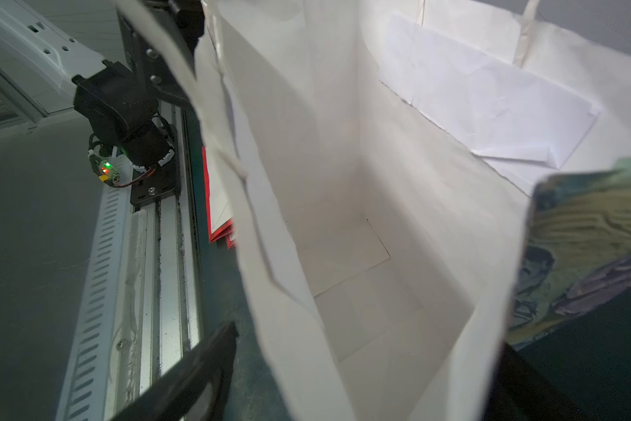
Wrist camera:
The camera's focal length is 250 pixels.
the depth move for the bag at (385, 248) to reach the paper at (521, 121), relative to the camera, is closer
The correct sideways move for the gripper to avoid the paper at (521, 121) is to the left.
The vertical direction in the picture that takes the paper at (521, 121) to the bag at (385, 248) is down.
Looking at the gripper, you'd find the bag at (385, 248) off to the right in this shot.
